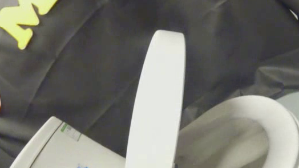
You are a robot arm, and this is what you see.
Between the surface at 27,85 and the seat at pixel 285,155, the object deeper in the scene is the surface at 27,85.
Looking at the surface at 206,29 and the surface at 280,0, what sits nearer the lens is the surface at 280,0.
Of the surface at 98,117 and the surface at 49,8, the more remote from the camera is the surface at 98,117.
The distance between the camera and the surface at 85,31 comes out to 0.846 metres.
